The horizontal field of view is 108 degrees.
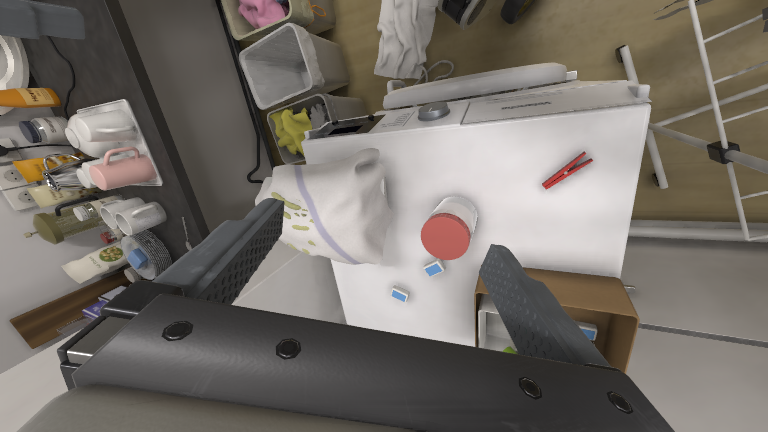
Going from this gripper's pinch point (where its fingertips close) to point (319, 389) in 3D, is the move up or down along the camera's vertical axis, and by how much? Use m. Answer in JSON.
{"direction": "down", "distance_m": 0.018}

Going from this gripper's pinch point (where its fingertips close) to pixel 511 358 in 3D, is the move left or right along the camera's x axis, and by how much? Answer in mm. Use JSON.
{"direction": "right", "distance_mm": 28}

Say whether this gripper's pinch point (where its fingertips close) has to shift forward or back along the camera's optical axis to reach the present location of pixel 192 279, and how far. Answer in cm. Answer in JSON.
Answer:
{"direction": "back", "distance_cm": 7.1}

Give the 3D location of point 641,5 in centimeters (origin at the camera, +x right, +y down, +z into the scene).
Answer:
(83.0, -67.8, 90.6)

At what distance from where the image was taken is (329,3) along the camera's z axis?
1.26 metres

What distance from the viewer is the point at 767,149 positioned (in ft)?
3.00

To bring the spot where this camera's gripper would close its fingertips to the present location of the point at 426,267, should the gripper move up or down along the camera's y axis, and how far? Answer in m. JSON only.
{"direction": "down", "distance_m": 0.097}

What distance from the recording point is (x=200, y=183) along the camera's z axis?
4.760 ft

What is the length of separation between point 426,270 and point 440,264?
3.5 cm

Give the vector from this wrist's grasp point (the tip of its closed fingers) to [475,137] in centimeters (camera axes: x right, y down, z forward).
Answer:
(15.2, -14.4, 32.0)

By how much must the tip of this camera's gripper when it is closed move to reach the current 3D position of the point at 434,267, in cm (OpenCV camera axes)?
(10.4, 9.6, 43.7)

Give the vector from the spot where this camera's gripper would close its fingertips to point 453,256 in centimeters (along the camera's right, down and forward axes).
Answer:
(11.3, 5.5, 31.2)

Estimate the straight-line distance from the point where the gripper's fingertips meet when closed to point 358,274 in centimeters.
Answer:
58.2

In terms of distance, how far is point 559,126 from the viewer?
0.42 metres

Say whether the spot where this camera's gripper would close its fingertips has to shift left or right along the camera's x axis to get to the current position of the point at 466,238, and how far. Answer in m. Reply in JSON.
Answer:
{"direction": "right", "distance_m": 0.128}

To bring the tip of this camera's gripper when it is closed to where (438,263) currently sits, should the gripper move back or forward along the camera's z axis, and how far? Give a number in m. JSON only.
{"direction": "forward", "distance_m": 0.431}

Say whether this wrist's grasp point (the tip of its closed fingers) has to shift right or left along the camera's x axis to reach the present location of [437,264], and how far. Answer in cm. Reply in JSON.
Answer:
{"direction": "right", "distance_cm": 10.9}

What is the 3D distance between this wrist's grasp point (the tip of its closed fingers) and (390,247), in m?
0.49

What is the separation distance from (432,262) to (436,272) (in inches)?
0.89
